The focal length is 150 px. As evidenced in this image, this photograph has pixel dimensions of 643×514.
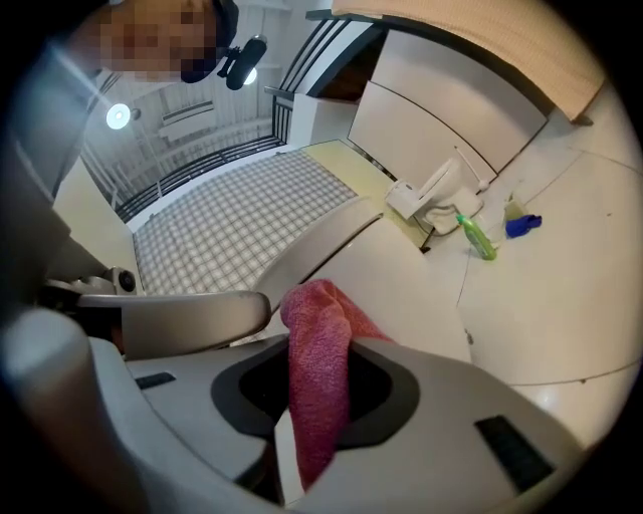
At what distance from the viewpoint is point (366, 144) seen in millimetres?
1697

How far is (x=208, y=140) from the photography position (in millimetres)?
2999

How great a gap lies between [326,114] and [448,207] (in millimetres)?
2362

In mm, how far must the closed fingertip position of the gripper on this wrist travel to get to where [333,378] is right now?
41

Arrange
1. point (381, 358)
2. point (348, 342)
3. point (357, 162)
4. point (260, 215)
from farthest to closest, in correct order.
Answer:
point (357, 162) > point (260, 215) > point (348, 342) > point (381, 358)

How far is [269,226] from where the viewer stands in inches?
39.98

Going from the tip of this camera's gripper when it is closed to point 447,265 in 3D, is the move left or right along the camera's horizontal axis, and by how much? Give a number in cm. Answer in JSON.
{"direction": "right", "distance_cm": 72.7}

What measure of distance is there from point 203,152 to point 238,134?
1.16 metres

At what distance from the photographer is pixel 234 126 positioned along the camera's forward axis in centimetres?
315.2

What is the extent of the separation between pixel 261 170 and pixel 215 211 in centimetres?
59.1

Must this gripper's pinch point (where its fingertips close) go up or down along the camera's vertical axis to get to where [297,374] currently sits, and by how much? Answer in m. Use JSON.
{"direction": "down", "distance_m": 0.019}

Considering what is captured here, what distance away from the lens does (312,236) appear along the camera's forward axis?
0.16 metres

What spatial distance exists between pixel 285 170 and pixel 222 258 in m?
1.00

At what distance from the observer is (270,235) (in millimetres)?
987

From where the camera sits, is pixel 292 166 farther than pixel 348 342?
Yes

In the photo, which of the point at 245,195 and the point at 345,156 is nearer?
the point at 245,195

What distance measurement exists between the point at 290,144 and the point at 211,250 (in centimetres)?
290.2

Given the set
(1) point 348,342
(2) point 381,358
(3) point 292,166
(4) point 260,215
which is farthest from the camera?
(3) point 292,166

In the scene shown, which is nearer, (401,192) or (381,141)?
(401,192)

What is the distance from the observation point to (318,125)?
6.883ft

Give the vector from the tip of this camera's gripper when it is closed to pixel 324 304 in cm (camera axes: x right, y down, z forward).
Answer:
(0.9, -1.9, -0.4)

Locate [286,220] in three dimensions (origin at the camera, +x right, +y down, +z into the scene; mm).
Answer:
(-247, -256, 1067)

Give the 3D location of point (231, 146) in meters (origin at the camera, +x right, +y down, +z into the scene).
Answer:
(-1.895, -2.327, 2.518)

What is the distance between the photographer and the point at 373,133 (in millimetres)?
1533

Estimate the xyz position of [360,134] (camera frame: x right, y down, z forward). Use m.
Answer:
(0.526, -1.633, 1.675)

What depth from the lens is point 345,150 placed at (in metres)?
1.69

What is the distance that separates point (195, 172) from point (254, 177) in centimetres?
210.3
